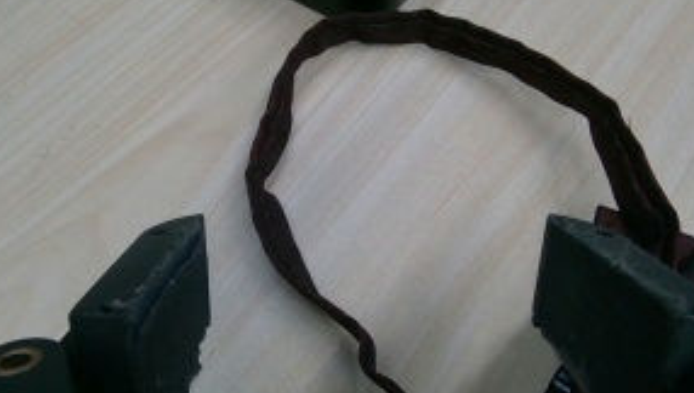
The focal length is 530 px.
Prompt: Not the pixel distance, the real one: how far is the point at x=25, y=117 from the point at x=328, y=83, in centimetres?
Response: 11.2cm.

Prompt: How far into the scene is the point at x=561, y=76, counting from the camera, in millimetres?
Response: 187mm.

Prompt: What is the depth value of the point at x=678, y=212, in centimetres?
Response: 17.0cm.

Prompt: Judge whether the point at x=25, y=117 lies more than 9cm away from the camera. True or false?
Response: True.

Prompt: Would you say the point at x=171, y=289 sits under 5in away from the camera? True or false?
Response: True.

